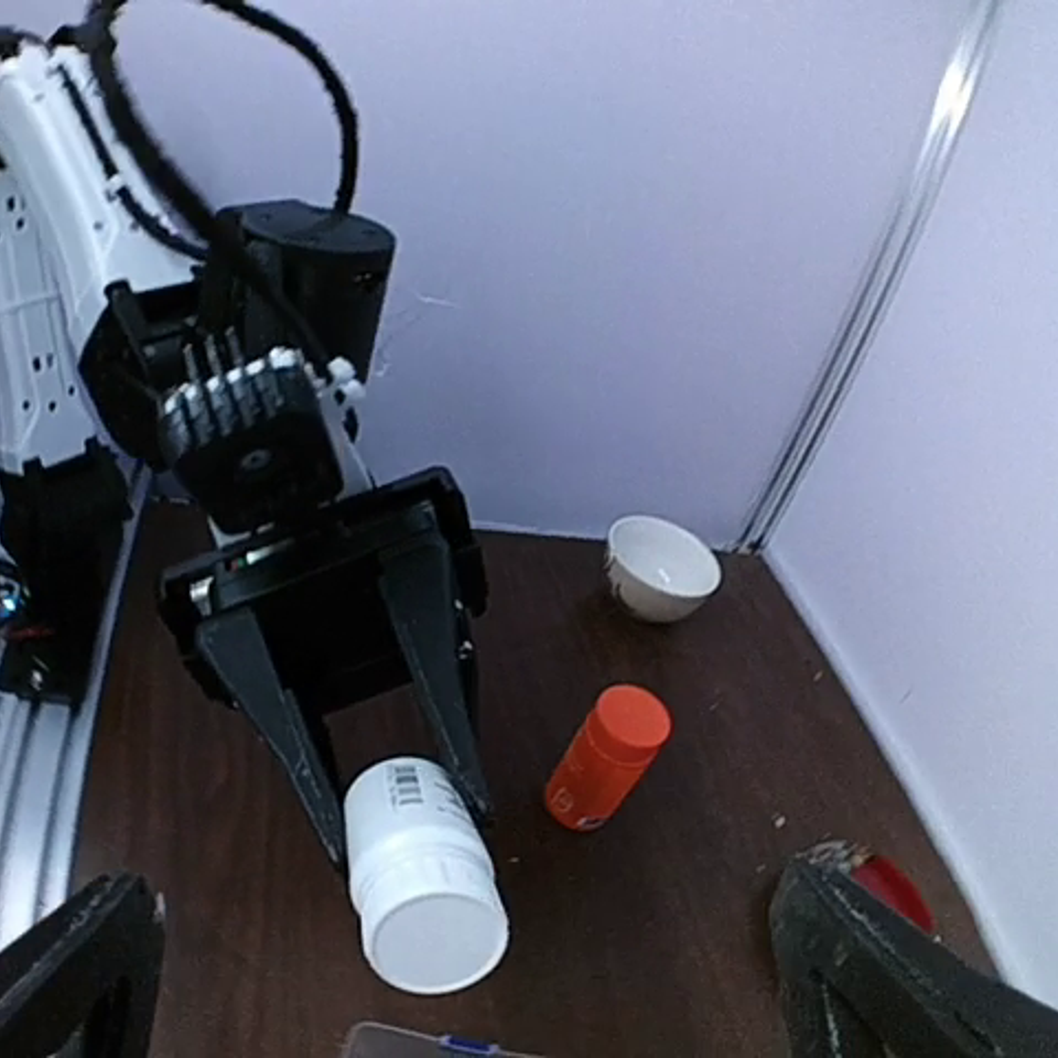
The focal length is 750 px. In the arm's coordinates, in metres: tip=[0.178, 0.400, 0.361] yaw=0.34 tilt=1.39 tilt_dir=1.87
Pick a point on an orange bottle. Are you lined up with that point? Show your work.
Orange bottle: at (624, 732)
Going straight down, the gripper lands: below the image
Error right in the image: about 0.157 m
Error up in the image: about 0.250 m
Image right, in the arm's axes = (cos(yaw), sin(yaw)) = (cos(0.34), sin(0.34)) = (0.943, 0.333)
Image up, in the arm's axes = (-sin(yaw), cos(yaw)) = (-0.333, 0.943)
Move = error right * image right + error up * image up = 0.157 * (0.943, 0.333) + 0.250 * (-0.333, 0.943) = (0.065, 0.288) m
Goal = tip + move = (0.178, 0.400) + (0.065, 0.288) = (0.243, 0.688) m
Distance to move = sqrt(0.065^2 + 0.288^2) = 0.295 m
Lined up (within 0.02 m)? 0.295 >= 0.02, so no
